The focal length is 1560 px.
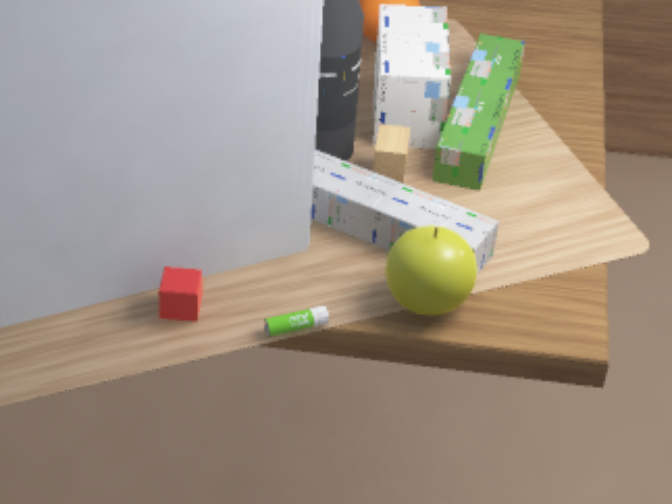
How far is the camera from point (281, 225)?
1.272 metres

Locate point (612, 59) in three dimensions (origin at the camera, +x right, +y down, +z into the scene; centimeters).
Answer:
(45.6, -31.7, 262.2)

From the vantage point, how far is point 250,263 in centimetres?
128.2

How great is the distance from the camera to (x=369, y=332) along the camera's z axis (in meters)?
1.229

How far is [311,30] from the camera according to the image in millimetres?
1162

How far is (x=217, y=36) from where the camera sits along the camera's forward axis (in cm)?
112.9

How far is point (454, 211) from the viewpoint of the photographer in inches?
50.82

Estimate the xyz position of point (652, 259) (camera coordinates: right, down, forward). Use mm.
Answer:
(503, 12, 2522)

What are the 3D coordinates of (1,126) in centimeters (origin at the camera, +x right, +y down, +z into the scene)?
(-23.7, -8.9, 109.4)

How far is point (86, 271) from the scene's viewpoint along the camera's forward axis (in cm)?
121.1

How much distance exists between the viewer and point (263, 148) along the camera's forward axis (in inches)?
47.74

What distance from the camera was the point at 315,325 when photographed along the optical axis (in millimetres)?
1225
